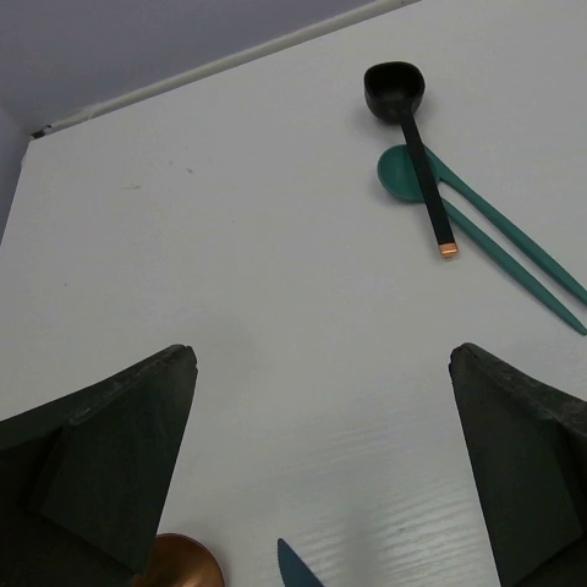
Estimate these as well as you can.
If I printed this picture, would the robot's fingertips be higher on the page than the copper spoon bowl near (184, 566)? Yes.
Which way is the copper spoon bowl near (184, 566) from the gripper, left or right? Left.
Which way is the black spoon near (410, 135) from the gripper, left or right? Right.
